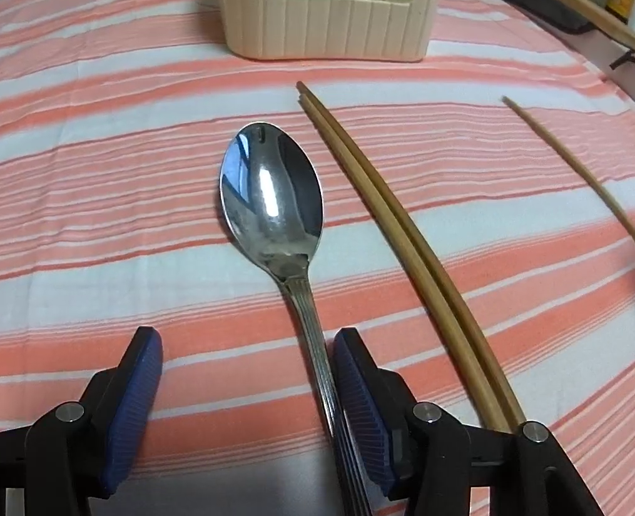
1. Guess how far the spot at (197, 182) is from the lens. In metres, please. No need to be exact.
Estimated at 0.16 m.
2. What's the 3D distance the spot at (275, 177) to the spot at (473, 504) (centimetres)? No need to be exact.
Looks like 14 cm.
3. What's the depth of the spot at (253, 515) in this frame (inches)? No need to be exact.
Approximately 4 in.
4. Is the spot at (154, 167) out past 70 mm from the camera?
Yes
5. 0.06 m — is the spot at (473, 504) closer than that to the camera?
No
